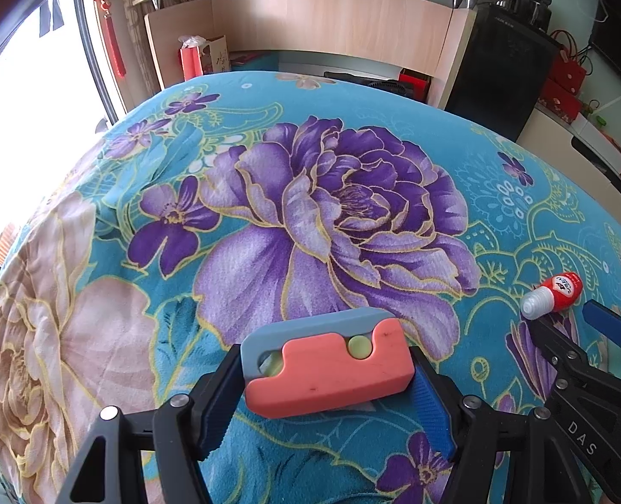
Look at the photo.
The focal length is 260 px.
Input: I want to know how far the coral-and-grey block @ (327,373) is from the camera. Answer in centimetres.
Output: 9.3 centimetres
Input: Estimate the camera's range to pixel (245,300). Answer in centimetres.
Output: 13.0 centimetres
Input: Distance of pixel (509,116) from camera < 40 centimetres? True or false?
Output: False
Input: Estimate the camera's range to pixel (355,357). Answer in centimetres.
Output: 9.7 centimetres
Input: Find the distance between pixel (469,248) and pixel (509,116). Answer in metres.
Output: 1.141 metres
